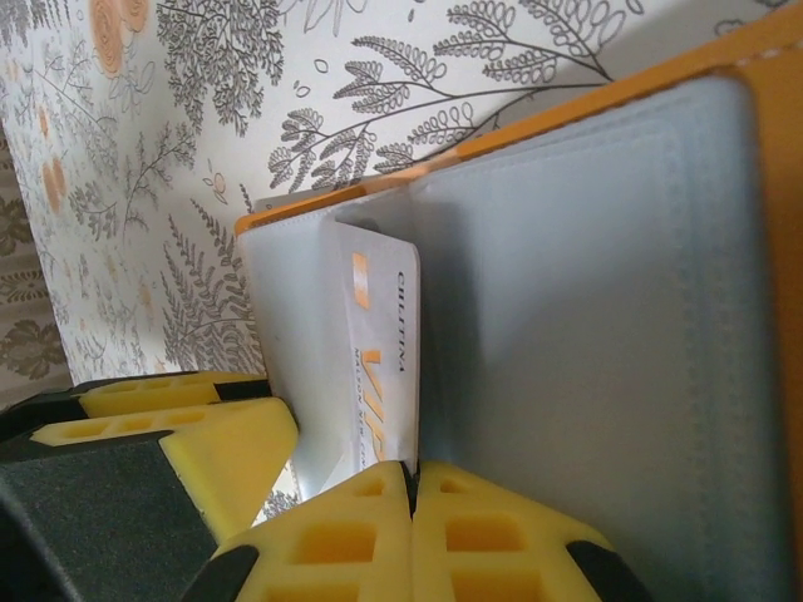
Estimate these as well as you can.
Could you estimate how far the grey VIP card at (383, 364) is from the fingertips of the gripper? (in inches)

0.9

